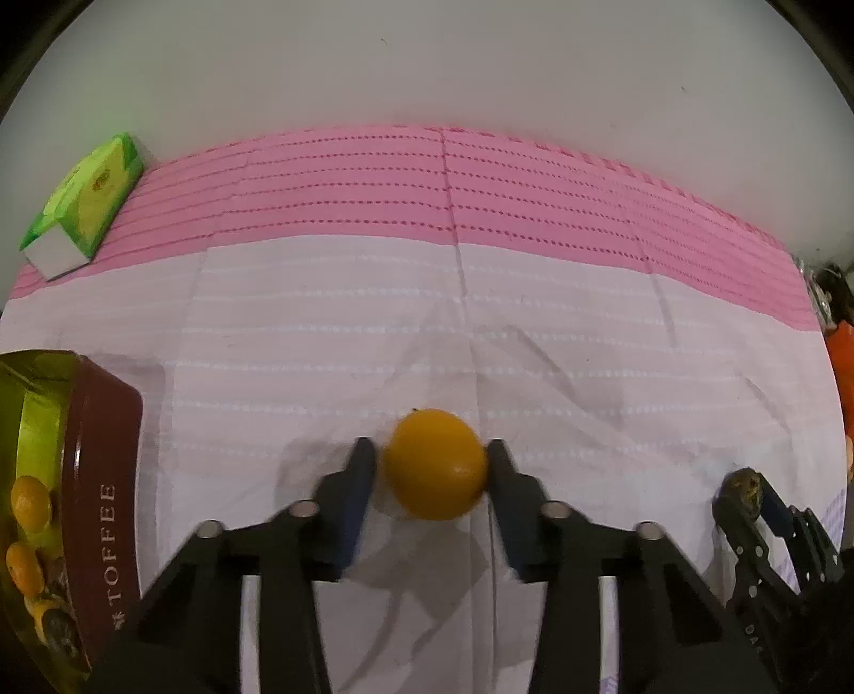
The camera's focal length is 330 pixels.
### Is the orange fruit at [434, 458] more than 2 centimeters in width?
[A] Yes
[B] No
A

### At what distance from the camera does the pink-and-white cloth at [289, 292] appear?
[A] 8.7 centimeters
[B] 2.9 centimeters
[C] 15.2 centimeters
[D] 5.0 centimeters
C

